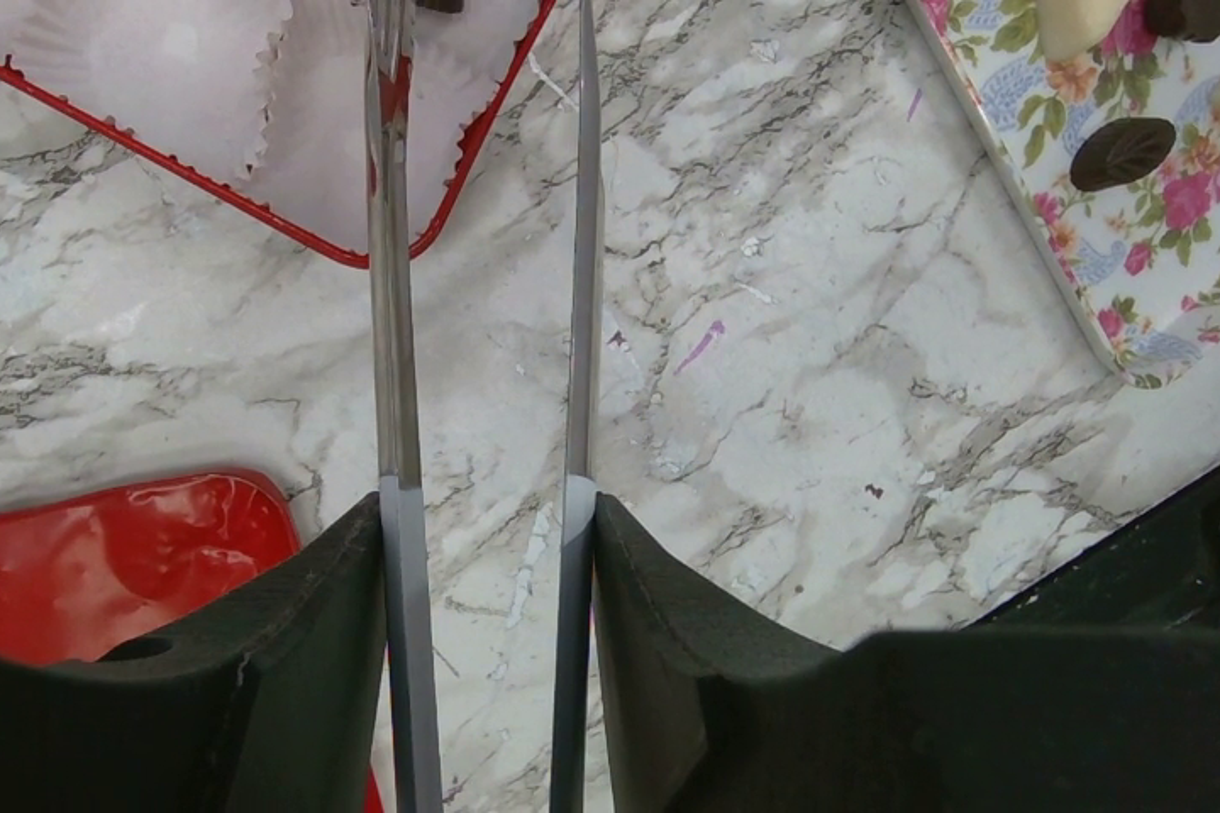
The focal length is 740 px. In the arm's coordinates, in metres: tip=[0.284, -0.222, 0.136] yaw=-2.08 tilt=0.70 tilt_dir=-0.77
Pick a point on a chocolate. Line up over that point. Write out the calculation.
Chocolate: pixel (1125, 148)
Spot straight below the gripper: (432, 403)
Offset right in the image ≈ 0.266 m
Offset up in the image ≈ 0.094 m
Image right, in the arm's axes = (cos(yaw), sin(yaw)) = (cos(-2.08), sin(-2.08)) = (-0.487, -0.873)
Image up, in the arm's axes = (-sin(yaw), cos(yaw)) = (0.873, -0.487)
Move = offset right × image right + offset up × image up = 0.266 × (-0.487, -0.873) + 0.094 × (0.873, -0.487) = (-0.047, -0.278) m
Goal = tip + move = (0.284, -0.222) + (-0.047, -0.278) = (0.237, -0.500) m
Length of the move = √((-0.047)² + (-0.278)²) = 0.282 m
Lined up before moving (within 0.02 m)? 0.282 ≥ 0.02, so no
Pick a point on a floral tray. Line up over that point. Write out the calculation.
Floral tray: pixel (1136, 241)
Spot straight below the gripper: (432, 403)
Offset right in the image ≈ 0.298 m
Offset up in the image ≈ 0.060 m
Image right, in the arm's axes = (cos(yaw), sin(yaw)) = (cos(-2.08), sin(-2.08)) = (-0.487, -0.873)
Image up, in the arm's axes = (-sin(yaw), cos(yaw)) = (0.873, -0.487)
Move = offset right × image right + offset up × image up = 0.298 × (-0.487, -0.873) + 0.060 × (0.873, -0.487) = (-0.093, -0.289) m
Goal = tip + move = (0.284, -0.222) + (-0.093, -0.289) = (0.191, -0.511) m
Length of the move = √((-0.093)² + (-0.289)²) = 0.304 m
Lined up before moving (within 0.02 m)? 0.304 ≥ 0.02, so no
